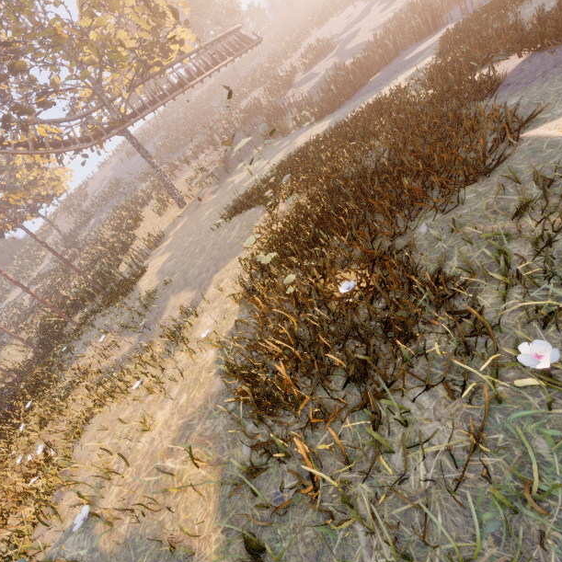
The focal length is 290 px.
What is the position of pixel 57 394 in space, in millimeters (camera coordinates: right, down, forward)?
(-7472, 3798, 9932)

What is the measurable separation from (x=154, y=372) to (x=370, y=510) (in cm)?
562

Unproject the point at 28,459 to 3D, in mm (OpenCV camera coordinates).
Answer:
(-6876, 4883, 8092)

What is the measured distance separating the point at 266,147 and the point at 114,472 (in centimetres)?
2114

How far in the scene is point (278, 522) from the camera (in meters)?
2.38

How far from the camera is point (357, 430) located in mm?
2547

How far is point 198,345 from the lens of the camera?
540cm

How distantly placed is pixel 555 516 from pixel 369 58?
975 inches

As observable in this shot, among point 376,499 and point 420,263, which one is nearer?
point 376,499

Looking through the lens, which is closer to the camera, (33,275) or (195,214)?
(195,214)

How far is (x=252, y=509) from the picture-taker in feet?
8.52

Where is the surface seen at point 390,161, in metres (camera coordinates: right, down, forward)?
(2.46, -2.68, 6.60)

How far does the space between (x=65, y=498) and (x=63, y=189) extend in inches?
1484

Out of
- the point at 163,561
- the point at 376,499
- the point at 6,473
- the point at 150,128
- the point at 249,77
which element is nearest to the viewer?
the point at 376,499

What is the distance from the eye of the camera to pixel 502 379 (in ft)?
7.11

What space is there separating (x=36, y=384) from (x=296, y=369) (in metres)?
14.2

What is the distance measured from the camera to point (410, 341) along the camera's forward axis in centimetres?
271

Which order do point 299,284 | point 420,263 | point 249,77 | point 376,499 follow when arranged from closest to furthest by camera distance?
1. point 376,499
2. point 420,263
3. point 299,284
4. point 249,77

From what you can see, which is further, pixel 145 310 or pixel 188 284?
pixel 145 310

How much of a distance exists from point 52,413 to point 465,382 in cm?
1132

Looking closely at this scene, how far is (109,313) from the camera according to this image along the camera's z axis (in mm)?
13276

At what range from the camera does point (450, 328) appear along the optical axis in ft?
8.38

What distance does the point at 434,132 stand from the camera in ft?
18.7
